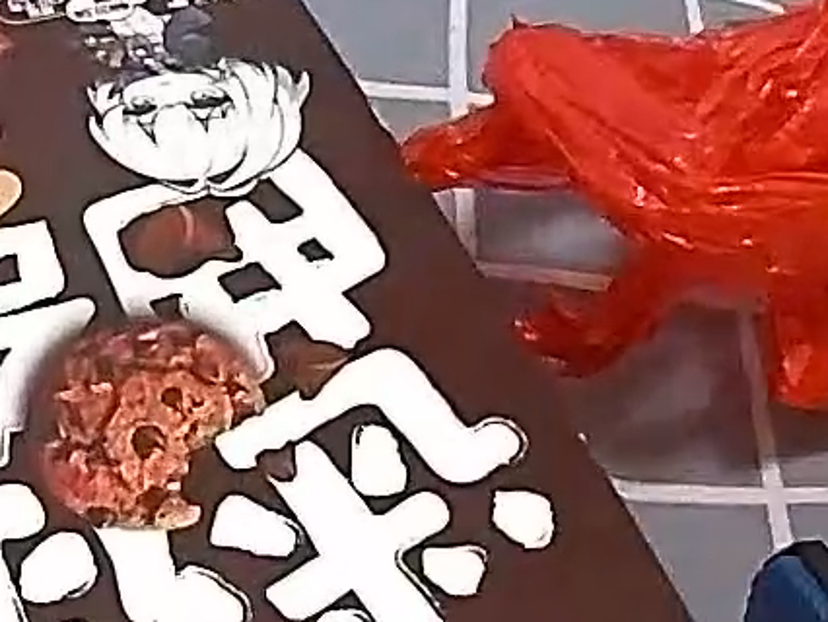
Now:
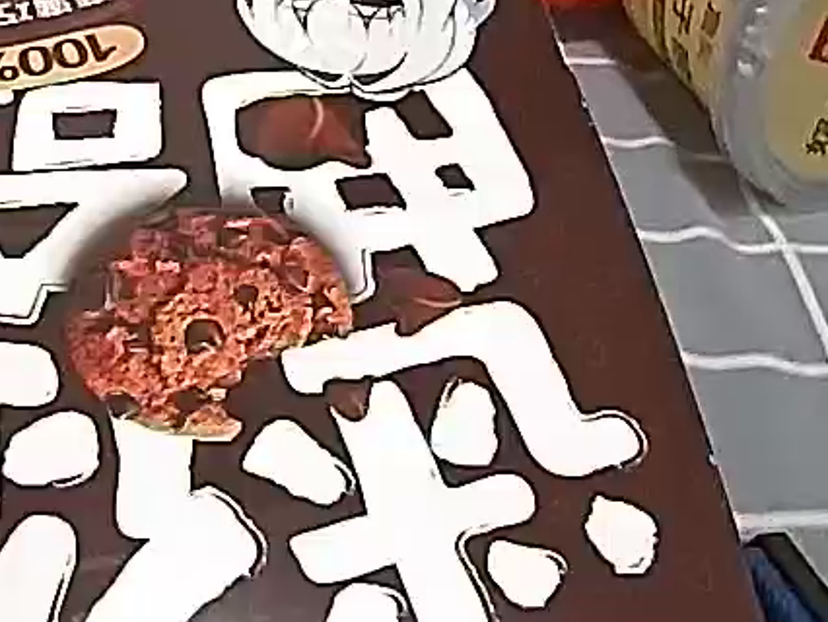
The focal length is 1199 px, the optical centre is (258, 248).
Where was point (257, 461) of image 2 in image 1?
moved
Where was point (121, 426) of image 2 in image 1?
moved
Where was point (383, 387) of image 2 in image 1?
moved
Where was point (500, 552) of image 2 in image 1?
moved
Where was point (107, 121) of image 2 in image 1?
moved
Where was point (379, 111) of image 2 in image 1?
moved
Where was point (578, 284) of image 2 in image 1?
moved
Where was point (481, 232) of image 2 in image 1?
moved
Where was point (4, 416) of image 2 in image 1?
moved
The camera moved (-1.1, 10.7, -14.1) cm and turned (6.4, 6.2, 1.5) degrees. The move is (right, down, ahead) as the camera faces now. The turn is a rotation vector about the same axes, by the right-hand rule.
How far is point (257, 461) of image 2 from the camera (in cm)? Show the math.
Same point in image 1: it moved, so can't triangulate
Estimated depth: about 10.0 cm
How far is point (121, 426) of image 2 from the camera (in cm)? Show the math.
Same point in image 1: it moved, so can't triangulate
Estimated depth: about 10.1 cm
